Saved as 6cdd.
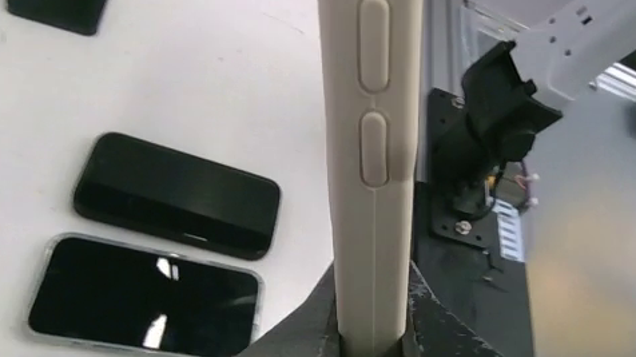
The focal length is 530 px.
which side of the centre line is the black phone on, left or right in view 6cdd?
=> left
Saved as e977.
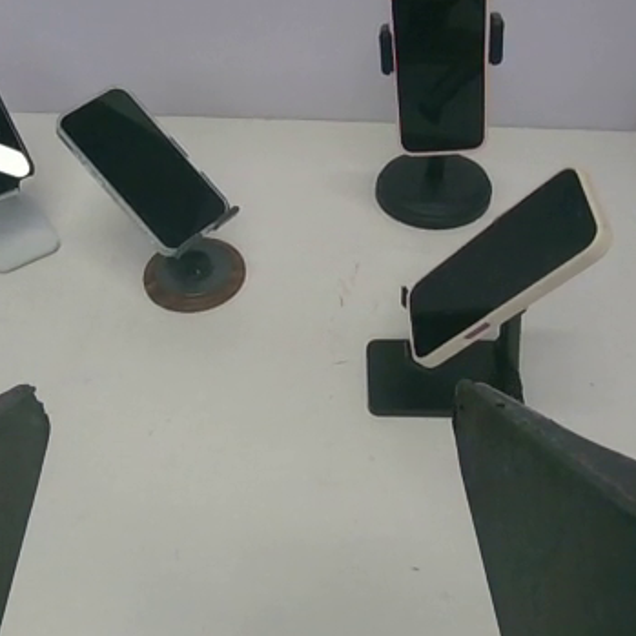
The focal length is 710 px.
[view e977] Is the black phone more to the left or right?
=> left
